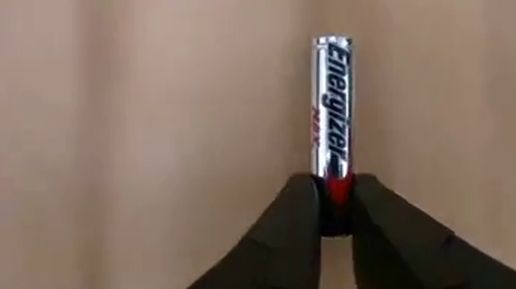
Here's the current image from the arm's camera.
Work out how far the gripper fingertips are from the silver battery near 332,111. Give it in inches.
roughly 1.1 in
